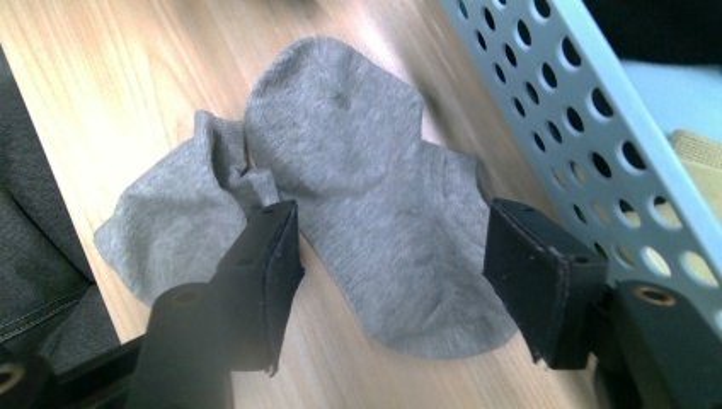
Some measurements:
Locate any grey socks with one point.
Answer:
(358, 196)
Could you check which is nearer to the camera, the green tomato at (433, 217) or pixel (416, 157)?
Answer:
I can't answer that: there isn't a green tomato in the photo.
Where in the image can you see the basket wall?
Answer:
(579, 111)
